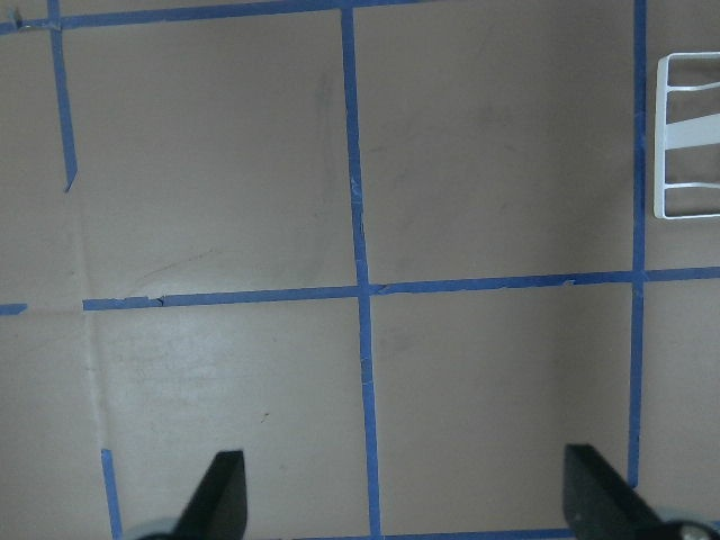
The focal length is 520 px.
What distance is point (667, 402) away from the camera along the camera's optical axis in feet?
1.53

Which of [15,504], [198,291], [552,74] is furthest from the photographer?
[15,504]

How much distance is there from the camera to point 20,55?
0.44 metres

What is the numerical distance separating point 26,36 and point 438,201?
0.37m

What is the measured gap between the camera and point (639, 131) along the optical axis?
1.424 ft

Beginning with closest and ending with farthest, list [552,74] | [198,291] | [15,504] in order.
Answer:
[552,74]
[198,291]
[15,504]

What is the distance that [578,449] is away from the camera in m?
0.14

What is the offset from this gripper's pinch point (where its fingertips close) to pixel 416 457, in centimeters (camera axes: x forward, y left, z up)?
(32.0, -3.8, -11.4)

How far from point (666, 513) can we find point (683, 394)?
0.12 metres

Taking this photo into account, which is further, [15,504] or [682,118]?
[15,504]

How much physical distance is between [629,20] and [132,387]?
0.53 m

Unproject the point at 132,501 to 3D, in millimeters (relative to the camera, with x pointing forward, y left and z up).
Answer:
(492, 217, -218)

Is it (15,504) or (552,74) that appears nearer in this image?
(552,74)

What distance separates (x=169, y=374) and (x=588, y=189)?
1.318ft

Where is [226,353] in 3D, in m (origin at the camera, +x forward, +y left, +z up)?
(0.470, 0.122, -0.075)

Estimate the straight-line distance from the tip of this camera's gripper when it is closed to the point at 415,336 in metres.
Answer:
0.31

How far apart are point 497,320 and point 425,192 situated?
128mm

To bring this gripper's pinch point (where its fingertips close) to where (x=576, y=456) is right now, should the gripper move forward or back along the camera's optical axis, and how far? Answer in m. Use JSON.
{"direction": "back", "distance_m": 0.024}

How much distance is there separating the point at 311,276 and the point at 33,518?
35.9 centimetres

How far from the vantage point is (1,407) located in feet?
1.58

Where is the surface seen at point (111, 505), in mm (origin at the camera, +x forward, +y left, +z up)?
(493, 237, -223)

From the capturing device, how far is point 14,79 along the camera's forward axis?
439 mm

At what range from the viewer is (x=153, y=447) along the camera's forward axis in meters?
0.48

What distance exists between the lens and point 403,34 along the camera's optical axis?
16.82 inches

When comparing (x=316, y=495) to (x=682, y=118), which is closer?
(x=682, y=118)

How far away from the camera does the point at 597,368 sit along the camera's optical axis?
0.47 meters

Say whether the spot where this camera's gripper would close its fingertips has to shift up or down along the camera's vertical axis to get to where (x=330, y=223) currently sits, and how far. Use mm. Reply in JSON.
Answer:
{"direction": "up", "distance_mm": 98}
